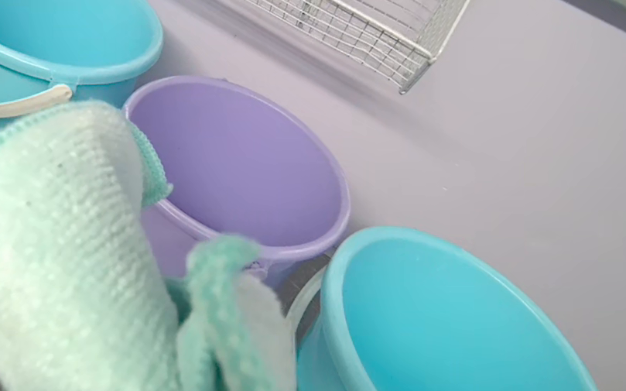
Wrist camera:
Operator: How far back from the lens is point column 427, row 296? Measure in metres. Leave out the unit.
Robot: 0.509
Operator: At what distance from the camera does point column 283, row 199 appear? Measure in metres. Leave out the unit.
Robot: 0.552
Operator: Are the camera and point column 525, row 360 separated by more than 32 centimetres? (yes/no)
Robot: Yes.
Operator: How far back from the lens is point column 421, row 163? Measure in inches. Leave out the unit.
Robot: 27.1
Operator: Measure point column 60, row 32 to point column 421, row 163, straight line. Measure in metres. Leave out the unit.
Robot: 0.464
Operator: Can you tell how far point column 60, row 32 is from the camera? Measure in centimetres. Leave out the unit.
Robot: 57.7
